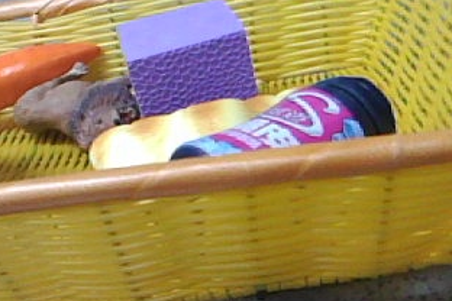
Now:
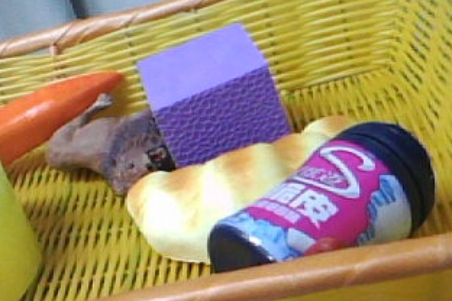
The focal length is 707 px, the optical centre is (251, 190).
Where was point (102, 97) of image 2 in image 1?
[78, 66]
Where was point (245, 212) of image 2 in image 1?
[208, 137]
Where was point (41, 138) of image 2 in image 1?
[11, 97]
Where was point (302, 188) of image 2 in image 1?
[266, 122]
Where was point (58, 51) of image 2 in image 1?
[40, 20]
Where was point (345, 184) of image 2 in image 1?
[309, 123]
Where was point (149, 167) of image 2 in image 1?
[117, 122]
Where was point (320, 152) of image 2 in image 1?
[288, 97]
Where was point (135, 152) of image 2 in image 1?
[105, 109]
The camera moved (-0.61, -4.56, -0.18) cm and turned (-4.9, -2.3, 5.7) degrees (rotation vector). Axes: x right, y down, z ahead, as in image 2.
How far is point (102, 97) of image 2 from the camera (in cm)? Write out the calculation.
Match in image 1: (78, 66)
Lens distortion: small
Without the rotation = (78, 66) rotated by (4.9, 2.3, -5.7) degrees = (90, 21)
Parallax in y = 21 − 97 = -76 px
Pixels from centre = 21 − 190 = -169 px
Depth = (focal length × move down − pixels from centre × move ahead) ÷ parallax = (707 × (-4.56) − (-169) × (-0.18)) ÷ (-76) = (-3223.92 − 30.42) ÷ (-76) = -3254.34 ÷ (-76) = 42.8 cm
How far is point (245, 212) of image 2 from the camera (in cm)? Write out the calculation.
Match in image 1: (208, 137)
Lens distortion: small
Without the rotation = (208, 137) rotated by (4.9, 2.3, -5.7) degrees = (228, 79)
Parallax in y = 79 − 212 = -133 px
Pixels from centre = 79 − 190 = -111 px
Depth = (focal length × move down − pixels from centre × move ahead) ÷ parallax = (707 × (-4.56) − (-111) × (-0.18)) ÷ (-133) = (-3223.92 − 19.98) ÷ (-133) = -3243.9 ÷ (-133) = 24.4 cm
